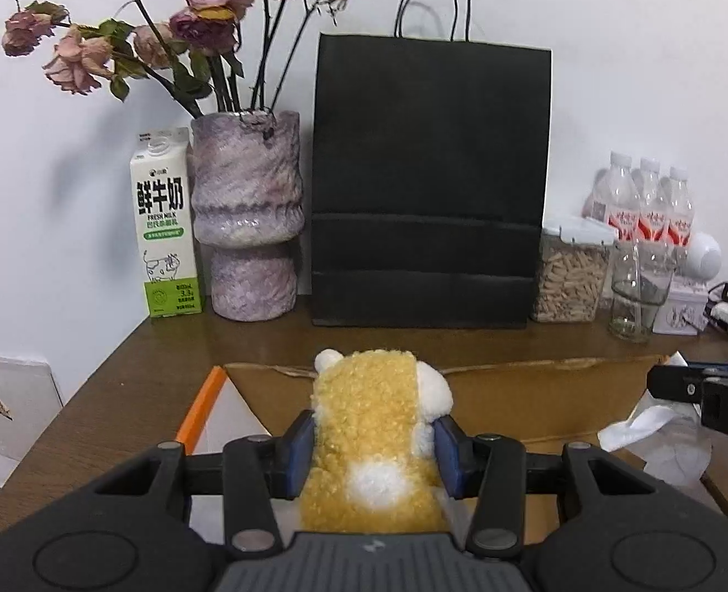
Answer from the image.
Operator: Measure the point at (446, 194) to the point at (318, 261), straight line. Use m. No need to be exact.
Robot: 0.16 meters
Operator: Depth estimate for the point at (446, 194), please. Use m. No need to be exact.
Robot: 0.43 meters
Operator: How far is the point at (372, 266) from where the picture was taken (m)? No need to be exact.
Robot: 0.45 meters
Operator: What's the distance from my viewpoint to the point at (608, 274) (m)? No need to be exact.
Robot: 0.46 meters
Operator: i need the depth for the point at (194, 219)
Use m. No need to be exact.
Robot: 0.45 meters
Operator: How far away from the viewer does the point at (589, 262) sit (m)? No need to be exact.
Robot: 0.45 meters
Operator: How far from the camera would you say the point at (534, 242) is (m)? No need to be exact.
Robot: 0.43 meters
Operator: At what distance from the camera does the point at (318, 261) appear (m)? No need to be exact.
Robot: 0.45 meters
